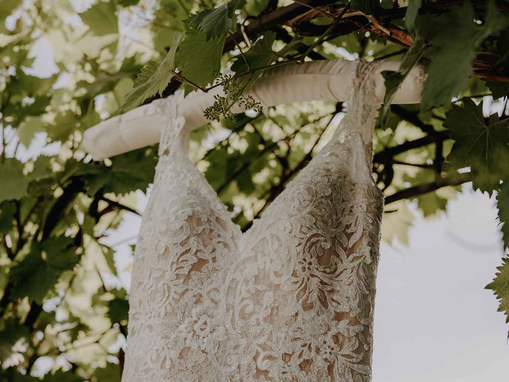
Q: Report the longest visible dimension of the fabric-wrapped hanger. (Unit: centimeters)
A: My estimate is 43.9 cm.
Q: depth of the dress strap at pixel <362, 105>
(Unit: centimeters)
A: Close to 96.9 cm.
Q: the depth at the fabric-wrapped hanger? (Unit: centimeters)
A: About 102.0 cm.
